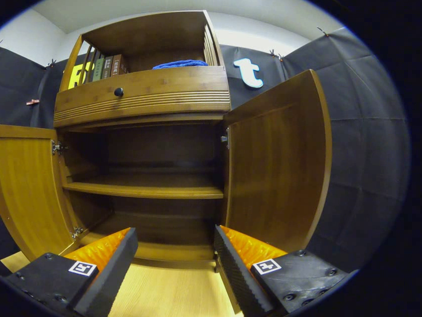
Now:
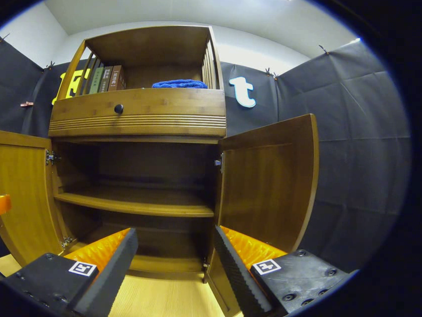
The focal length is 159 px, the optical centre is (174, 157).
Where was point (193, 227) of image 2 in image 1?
[203, 213]
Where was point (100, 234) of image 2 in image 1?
[112, 224]
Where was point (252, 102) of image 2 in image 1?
[260, 82]
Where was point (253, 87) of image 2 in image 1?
[259, 67]
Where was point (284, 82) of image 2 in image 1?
[290, 62]
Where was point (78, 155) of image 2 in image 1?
[85, 144]
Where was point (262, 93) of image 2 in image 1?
[268, 73]
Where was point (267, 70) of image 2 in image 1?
[272, 51]
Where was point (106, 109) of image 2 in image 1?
[106, 94]
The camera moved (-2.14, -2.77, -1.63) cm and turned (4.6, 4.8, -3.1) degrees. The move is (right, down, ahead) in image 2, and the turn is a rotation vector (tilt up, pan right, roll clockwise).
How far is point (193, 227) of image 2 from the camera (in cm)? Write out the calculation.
Same point in image 1: (203, 213)
Lens distortion: too large to triangulate
Depth by eye ≈ 81.8 cm
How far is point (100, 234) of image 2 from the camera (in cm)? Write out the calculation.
Same point in image 1: (112, 224)
Lens distortion: too large to triangulate
Depth by eye ≈ 68.7 cm
